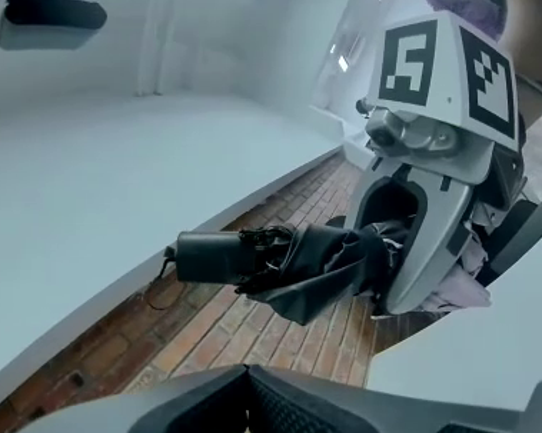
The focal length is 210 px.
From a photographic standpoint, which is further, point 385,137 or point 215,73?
point 215,73

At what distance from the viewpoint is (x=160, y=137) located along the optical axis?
93.6cm

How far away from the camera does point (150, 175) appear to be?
0.670 m

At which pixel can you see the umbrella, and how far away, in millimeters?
[279, 265], 129 millimeters

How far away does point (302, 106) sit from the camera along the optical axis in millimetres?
2901

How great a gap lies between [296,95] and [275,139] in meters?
1.697

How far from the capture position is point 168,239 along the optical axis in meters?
0.485

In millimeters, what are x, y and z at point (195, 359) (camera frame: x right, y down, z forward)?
(-170, 324, 401)

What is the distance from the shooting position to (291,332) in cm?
56.6

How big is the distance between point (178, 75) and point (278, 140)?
1388mm

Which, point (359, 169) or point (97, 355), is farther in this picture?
point (359, 169)

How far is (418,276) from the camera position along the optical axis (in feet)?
0.386

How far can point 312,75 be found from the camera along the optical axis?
2732 millimetres

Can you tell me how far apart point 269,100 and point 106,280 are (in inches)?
125.29

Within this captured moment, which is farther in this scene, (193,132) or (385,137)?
(193,132)

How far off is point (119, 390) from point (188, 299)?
282 millimetres

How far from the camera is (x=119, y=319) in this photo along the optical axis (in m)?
0.394

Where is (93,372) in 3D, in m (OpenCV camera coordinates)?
(-0.362, 0.308, 0.278)
